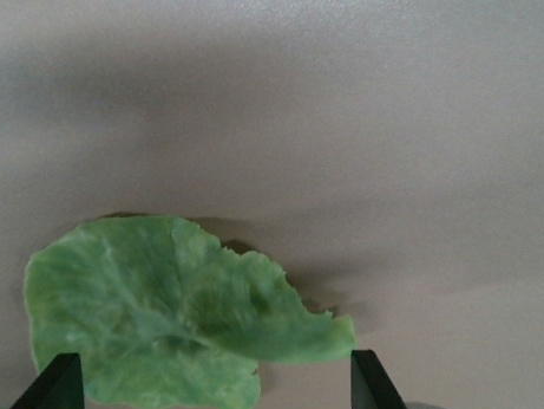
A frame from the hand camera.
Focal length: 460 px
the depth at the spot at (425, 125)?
18.1 cm
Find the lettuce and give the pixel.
(171, 326)
